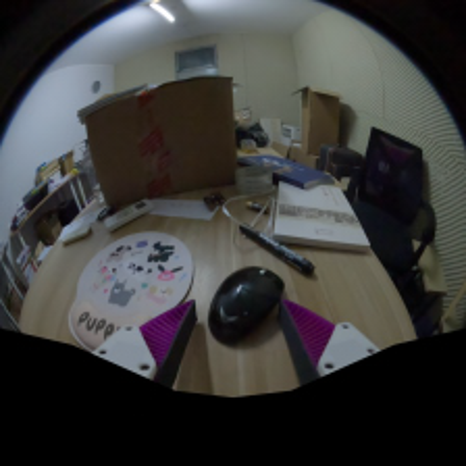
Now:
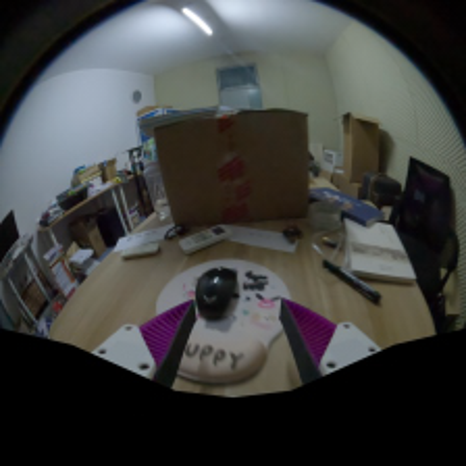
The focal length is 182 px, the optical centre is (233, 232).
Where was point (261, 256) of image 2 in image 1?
[175, 227]
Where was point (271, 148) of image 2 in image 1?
[190, 115]
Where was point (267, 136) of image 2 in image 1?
[186, 104]
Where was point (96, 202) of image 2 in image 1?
[57, 197]
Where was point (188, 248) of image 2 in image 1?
[109, 226]
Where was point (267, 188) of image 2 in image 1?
[189, 156]
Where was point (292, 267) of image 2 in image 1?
[204, 235]
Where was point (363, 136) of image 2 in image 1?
[321, 109]
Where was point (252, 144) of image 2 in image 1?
[171, 114]
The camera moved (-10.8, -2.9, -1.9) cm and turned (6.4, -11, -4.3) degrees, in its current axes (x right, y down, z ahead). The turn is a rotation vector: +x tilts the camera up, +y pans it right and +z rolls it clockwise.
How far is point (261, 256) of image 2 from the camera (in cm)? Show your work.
Same point in image 1: (175, 227)
Lens distortion: small
Without the rotation = (175, 227) rotated by (-6.4, 11, 4.3) degrees = (211, 244)
Disparity in x = 211 − 261 = -50 px
Pixels from centre = 211 − 233 = -22 px
Depth = (focal length × move right − pixels from centre × move ahead) / disparity = (182 × (-10.8) − (-22) × (-1.9)) / (-50) = (-1965.6 − 41.8) / (-50) = -2007.4 / (-50) = 40.1 cm
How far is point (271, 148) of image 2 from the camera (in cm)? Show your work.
Same point in image 1: (190, 115)
Lens distortion: too large to triangulate
Depth by eye ≈ 43.4 cm
